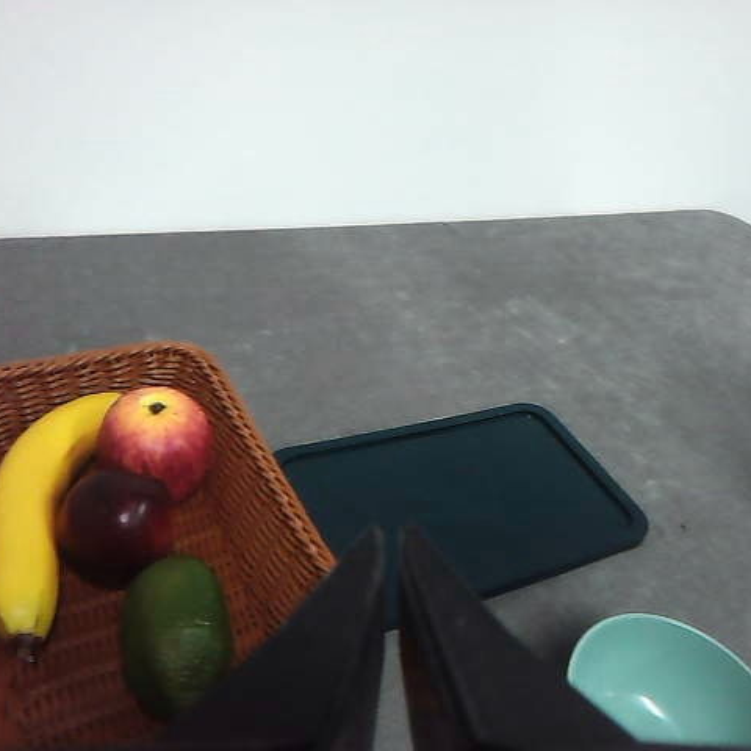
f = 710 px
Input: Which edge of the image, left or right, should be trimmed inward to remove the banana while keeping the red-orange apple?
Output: left
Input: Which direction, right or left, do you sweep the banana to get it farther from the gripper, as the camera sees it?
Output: left
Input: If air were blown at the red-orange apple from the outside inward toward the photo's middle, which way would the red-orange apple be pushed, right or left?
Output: right
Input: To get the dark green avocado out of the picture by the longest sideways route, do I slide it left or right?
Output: right
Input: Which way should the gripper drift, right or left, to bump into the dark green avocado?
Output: left
